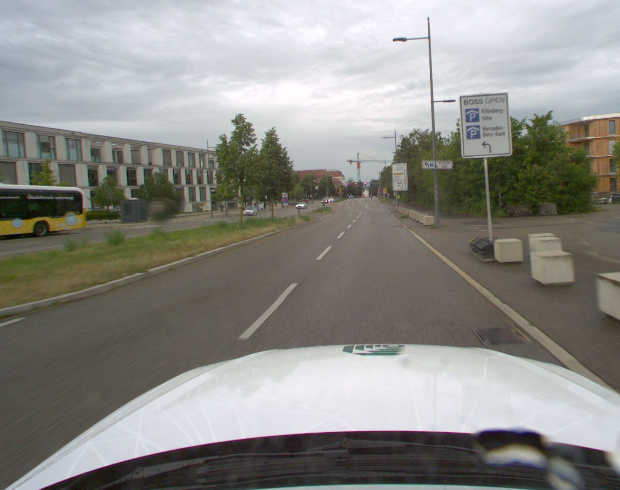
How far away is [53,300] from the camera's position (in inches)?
263

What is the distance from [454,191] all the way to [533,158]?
313 inches

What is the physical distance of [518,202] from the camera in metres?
21.0

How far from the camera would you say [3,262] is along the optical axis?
11274mm

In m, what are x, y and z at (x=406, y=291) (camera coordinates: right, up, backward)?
(1.69, -0.77, -6.42)

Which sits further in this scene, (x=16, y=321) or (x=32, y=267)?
(x=32, y=267)

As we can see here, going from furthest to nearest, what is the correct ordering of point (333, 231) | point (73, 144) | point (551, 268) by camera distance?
point (73, 144) → point (333, 231) → point (551, 268)

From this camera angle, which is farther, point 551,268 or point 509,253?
point 509,253

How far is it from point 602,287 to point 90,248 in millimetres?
14929

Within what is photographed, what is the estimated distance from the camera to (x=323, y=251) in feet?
39.1

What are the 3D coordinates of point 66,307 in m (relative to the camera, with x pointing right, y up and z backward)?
(-3.68, -0.90, -6.71)

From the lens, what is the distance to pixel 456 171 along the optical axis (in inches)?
1134

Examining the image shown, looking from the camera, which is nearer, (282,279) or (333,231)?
(282,279)

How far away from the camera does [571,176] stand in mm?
19790

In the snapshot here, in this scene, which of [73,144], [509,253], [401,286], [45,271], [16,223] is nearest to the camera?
[401,286]

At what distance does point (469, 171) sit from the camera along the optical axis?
25.4 meters

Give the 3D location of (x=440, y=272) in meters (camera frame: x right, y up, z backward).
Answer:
(2.82, -0.58, -7.84)

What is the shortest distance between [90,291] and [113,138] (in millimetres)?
72508

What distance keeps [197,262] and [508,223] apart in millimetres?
14130

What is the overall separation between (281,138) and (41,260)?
67.0ft

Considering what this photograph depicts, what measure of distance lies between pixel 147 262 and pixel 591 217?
1873 cm

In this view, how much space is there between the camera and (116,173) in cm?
7198

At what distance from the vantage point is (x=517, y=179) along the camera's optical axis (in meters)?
21.5
